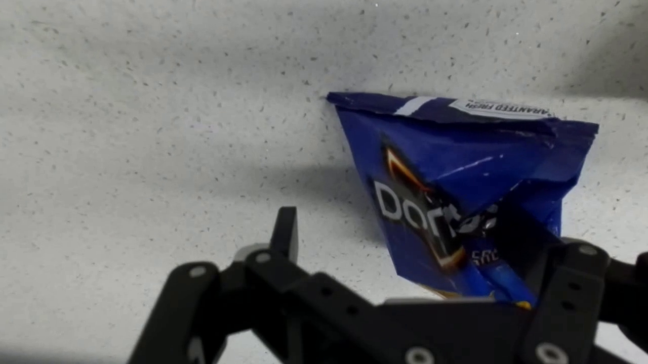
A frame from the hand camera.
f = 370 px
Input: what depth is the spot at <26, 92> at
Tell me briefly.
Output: I'd say 21.2 centimeters.
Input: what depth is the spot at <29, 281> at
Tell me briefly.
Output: I'd say 30.4 centimeters.
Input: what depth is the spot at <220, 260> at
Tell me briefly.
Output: I'd say 27.4 centimeters.
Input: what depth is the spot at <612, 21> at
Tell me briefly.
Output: I'd say 16.5 centimeters.
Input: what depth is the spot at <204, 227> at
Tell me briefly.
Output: I'd say 25.8 centimeters.
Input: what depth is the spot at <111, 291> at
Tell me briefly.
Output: I'd say 30.3 centimeters.
